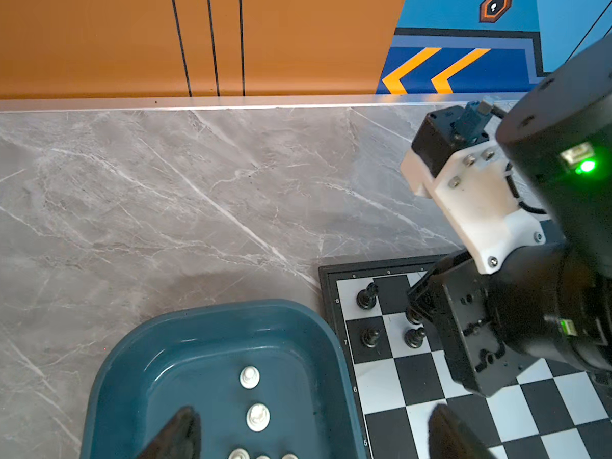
Question: Need depth of the surface at (395, 444) from the camera. Report lengths in metres.
Answer: 0.260 m or so.

Question: What's the z-distance of the surface at (279, 447) from the camera? Report lengths in metres.
Answer: Roughly 0.265 m.

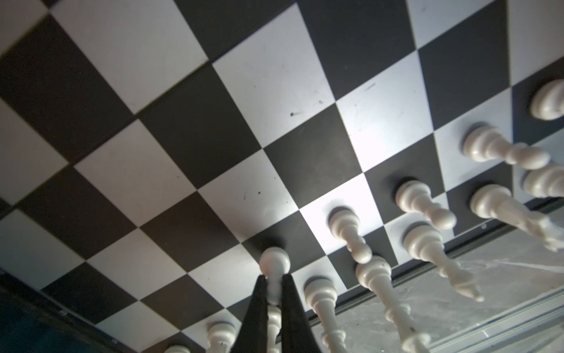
Question: Need depth of the surface at (366, 311) from the camera. Report lengths in metres.
Answer: 0.174 m or so.

Question: What's the z-distance of the surface at (172, 326) from the camera? Report lengths in metres.
Answer: Roughly 0.127 m.

